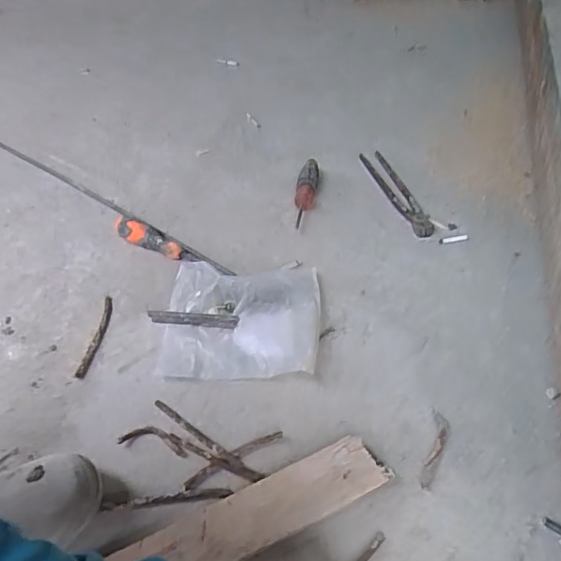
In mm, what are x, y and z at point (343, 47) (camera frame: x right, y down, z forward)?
(149, -553, 1241)

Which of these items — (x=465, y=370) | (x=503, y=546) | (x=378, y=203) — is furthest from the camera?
(x=378, y=203)

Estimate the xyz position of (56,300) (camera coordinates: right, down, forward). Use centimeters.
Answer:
(-30.5, 2.7, 70.8)

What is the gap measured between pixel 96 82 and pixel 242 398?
846mm

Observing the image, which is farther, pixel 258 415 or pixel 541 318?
pixel 541 318

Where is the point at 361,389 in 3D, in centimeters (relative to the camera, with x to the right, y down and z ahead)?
(9.5, 12.8, 60.8)

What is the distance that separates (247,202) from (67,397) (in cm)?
41.3

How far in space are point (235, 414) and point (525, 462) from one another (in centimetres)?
31.3

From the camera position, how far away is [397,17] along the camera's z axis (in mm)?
1258

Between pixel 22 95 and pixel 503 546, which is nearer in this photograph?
pixel 503 546

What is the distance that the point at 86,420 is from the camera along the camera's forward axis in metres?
0.587

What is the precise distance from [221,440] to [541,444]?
1.129 feet

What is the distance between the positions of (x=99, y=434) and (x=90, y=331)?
0.148 meters

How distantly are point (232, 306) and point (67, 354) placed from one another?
0.214m

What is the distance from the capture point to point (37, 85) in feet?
3.538

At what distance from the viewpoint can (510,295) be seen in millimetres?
695

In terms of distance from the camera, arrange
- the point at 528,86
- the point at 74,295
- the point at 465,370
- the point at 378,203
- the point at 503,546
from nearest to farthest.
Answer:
the point at 503,546 → the point at 465,370 → the point at 74,295 → the point at 378,203 → the point at 528,86

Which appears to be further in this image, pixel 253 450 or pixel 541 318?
pixel 541 318

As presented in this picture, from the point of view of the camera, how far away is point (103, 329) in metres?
0.675

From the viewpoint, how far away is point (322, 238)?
0.782 metres

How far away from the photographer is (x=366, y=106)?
1.062m

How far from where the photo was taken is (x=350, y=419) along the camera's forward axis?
58.3cm

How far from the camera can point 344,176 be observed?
2.875ft
